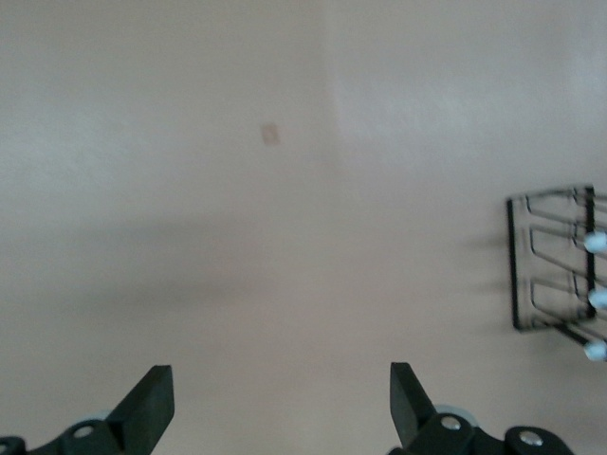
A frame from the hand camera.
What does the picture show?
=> A robot gripper's two black fingers are over a pale, smooth surface, with a dark wire rack with light blue tips at the right edge.
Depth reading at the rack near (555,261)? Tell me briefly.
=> 23.2 inches.
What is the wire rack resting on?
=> A pale, smooth surface
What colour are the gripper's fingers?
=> Black
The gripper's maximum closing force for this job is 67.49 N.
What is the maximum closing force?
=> 67.49 N
